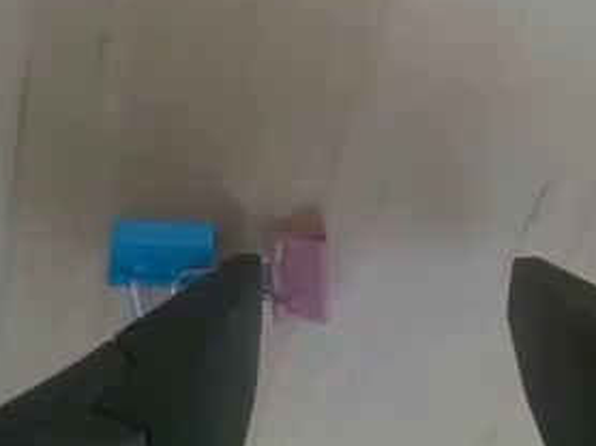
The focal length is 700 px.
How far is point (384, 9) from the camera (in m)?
0.097
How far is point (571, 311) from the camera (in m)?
0.085
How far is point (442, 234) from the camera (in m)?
0.115
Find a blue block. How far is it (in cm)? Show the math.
Pixel: (161, 249)
Endpoints: (111, 252), (213, 255)
Size in the image = sqrt((213 - 111)^2 + (255 - 252)^2) = 102 px
Real size ≈ 1.5 cm
Depth = focal length * real size / size in the image = 700 * 1.5 / 102 = 10.3 cm
